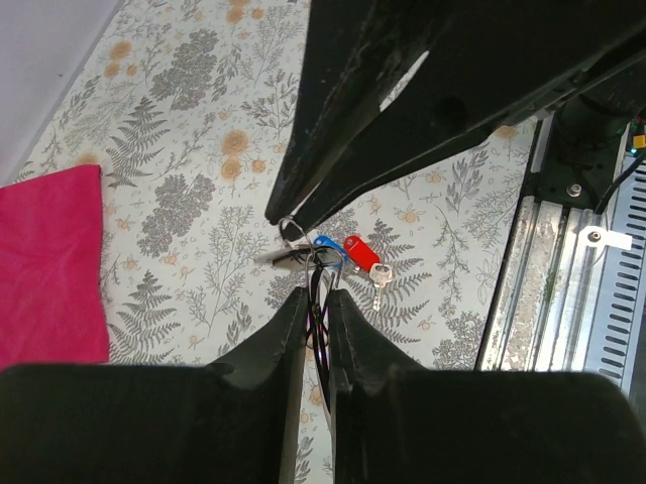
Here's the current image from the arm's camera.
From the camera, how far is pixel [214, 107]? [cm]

About 57 centimetres

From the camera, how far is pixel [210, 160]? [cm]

About 54 centimetres

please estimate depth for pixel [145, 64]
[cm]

About 62 centimetres

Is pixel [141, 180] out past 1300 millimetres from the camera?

No

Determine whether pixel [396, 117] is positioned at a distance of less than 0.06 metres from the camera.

No

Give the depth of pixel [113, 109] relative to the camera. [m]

About 0.61 metres

